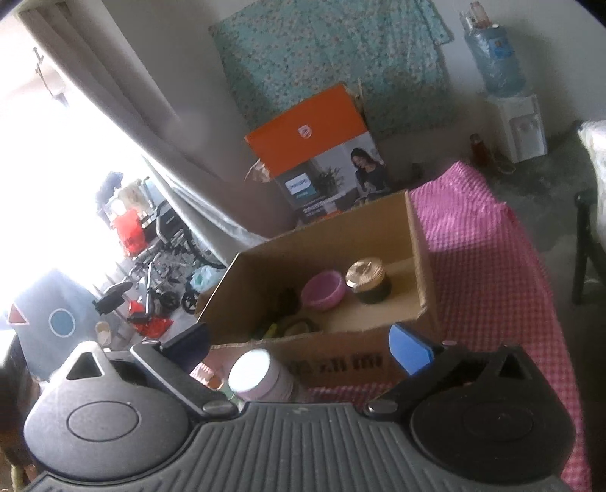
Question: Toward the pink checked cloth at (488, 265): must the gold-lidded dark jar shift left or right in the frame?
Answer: Right.

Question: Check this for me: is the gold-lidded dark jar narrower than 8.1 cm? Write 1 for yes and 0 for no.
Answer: 1

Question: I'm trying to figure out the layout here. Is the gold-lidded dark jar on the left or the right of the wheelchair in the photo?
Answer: Right.

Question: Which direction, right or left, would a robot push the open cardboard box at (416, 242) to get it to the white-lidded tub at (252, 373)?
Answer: Left.

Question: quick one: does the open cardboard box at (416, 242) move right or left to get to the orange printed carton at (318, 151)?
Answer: Left.

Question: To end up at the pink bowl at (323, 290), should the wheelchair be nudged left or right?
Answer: Right.

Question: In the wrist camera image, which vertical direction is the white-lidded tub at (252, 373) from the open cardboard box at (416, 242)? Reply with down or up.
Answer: Down.

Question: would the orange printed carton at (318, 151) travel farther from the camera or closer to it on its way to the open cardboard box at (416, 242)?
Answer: Closer.

